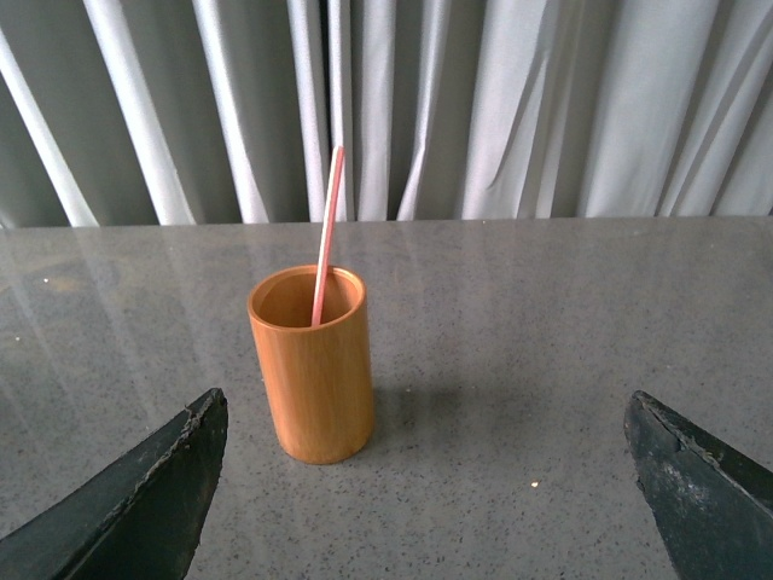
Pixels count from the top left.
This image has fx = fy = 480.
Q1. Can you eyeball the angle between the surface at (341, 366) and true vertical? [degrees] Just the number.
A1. 1

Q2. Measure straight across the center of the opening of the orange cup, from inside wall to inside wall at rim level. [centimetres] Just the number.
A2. 7.5

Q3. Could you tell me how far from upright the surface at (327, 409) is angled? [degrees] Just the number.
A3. 1

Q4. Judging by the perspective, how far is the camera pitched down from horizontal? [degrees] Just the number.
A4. 33

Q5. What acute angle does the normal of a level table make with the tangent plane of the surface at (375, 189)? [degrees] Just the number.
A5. 5

